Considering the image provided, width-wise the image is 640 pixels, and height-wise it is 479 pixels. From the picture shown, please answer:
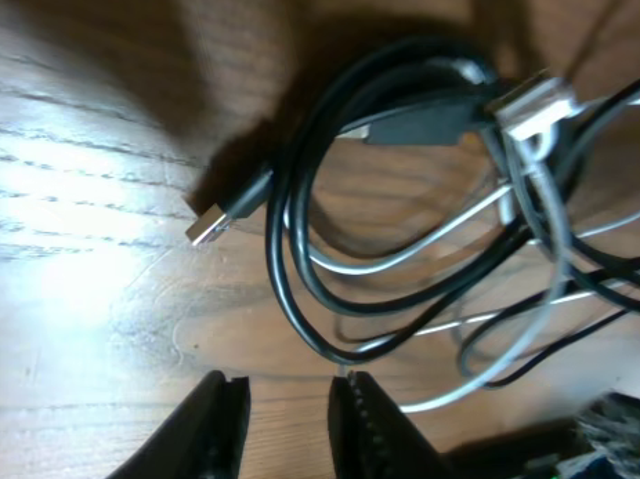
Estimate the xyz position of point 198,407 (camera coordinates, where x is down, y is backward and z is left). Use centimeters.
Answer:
(2.8, -7.4, 2.0)

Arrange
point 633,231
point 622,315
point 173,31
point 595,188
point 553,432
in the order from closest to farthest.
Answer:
point 173,31 < point 595,188 < point 633,231 < point 622,315 < point 553,432

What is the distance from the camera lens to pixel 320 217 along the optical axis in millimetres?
140

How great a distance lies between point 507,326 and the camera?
25.1 cm

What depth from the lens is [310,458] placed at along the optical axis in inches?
10.50

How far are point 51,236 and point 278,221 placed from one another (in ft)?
0.19

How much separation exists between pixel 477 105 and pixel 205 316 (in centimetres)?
10.4

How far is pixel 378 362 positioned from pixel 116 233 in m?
0.15

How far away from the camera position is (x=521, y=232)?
7.03 inches

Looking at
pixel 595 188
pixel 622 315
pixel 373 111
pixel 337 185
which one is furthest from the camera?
pixel 622 315

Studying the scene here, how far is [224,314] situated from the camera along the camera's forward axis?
15.2cm

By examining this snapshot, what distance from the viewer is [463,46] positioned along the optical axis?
115 mm

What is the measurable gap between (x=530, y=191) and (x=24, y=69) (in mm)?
143

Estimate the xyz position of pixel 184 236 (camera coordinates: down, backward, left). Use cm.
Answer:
(-0.1, -12.4, 3.8)

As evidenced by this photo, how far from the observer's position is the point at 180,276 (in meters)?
0.13

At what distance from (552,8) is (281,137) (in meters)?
0.08

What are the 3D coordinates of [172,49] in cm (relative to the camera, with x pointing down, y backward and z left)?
(-4.0, -9.2, 3.1)

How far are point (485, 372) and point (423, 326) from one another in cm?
9.6

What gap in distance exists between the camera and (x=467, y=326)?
9.11 inches

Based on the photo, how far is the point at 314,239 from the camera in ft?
0.48

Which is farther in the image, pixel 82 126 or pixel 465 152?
pixel 465 152

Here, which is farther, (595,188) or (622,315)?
(622,315)

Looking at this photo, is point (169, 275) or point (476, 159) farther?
point (476, 159)
